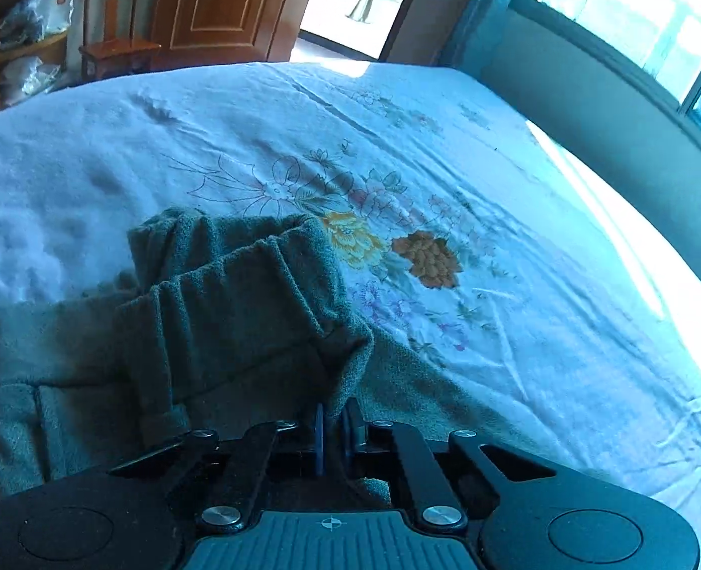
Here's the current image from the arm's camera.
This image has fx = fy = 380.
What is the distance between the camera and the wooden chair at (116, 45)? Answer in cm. Roughly 116 cm.
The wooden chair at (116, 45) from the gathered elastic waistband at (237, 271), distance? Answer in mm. roughly 1755 mm
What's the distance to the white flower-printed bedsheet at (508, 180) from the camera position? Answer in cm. About 50 cm from the camera.
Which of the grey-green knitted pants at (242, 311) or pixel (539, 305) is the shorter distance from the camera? The grey-green knitted pants at (242, 311) is nearer.
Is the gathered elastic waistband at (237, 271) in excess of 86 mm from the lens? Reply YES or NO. YES.
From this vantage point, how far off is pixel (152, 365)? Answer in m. I'd estimate 0.13 m.
